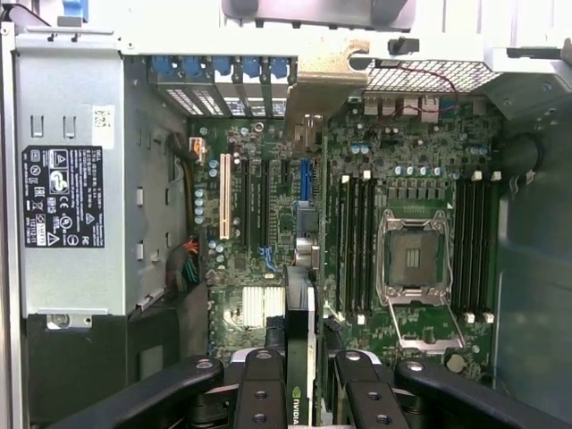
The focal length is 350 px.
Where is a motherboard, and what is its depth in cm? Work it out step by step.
Pixel: (399, 187)
Opposite edges: (196, 227), (494, 239)
Size in pixels = √((494 - 196)² + (239 - 227)²) = 298 px
Physical size ≈ 31.5 cm
Depth = focal length × physical size / size in pixels = 350 × 31.5 / 298 = 37.0 cm
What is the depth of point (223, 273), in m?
0.370
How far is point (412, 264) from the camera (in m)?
0.373
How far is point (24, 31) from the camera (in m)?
0.214
